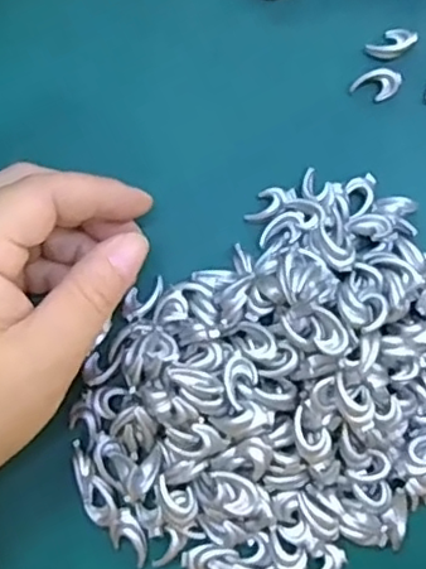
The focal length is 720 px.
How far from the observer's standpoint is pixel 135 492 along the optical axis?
26.5cm

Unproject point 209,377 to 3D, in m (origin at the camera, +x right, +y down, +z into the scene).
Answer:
(-0.001, 0.033, 0.258)

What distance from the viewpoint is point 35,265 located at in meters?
0.271

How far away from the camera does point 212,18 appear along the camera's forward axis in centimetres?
29.5

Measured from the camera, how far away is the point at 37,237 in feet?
0.760

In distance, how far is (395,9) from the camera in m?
0.290

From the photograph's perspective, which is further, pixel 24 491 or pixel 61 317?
pixel 24 491

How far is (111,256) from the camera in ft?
0.813

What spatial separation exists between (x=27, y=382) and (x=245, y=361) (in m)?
0.078

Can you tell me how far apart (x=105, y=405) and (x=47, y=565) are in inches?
2.39

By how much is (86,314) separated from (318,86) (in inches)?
5.38

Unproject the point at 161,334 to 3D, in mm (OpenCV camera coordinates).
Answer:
(-19, 19, 272)

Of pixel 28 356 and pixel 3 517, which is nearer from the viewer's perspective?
pixel 28 356

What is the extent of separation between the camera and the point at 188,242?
11.25 inches

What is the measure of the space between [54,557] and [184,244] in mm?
125

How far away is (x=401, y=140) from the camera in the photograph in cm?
28.6

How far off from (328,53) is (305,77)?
0.54 inches

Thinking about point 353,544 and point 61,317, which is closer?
point 61,317

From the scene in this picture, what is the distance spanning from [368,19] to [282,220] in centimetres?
9.4

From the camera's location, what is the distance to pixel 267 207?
28.2 cm

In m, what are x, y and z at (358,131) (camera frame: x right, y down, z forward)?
(0.059, -0.062, 0.288)
